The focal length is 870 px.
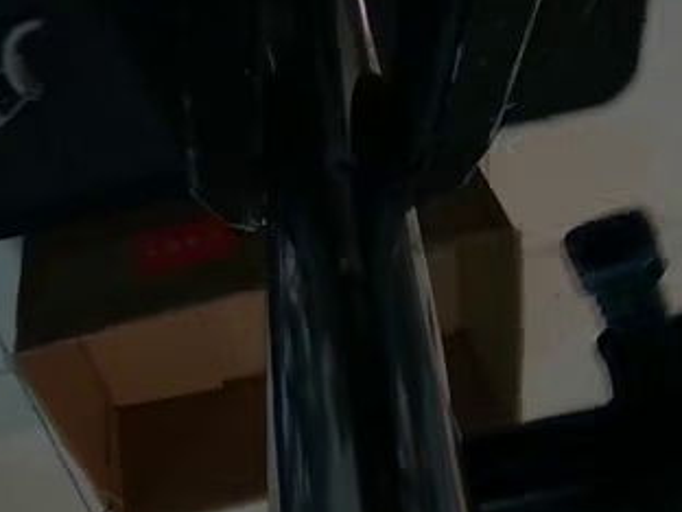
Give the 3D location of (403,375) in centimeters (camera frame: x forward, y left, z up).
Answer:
(8.1, -0.6, -1.1)

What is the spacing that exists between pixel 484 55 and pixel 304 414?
35 millimetres

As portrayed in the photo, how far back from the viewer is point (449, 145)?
0.087m

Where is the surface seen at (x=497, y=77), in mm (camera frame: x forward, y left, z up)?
(79, -13, 16)

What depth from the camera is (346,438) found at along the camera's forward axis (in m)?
0.079

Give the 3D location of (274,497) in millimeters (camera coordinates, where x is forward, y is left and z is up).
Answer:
(83, 6, -23)

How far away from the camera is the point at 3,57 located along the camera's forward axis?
69.9 centimetres

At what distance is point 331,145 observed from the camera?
0.289ft

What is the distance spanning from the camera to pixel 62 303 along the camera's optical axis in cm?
74.9

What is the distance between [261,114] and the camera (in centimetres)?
8.7

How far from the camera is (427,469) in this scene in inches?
3.10

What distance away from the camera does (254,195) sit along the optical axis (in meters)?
0.094

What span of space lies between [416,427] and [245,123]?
0.109 ft

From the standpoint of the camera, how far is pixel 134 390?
0.993 meters

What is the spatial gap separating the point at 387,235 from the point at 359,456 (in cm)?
2.1
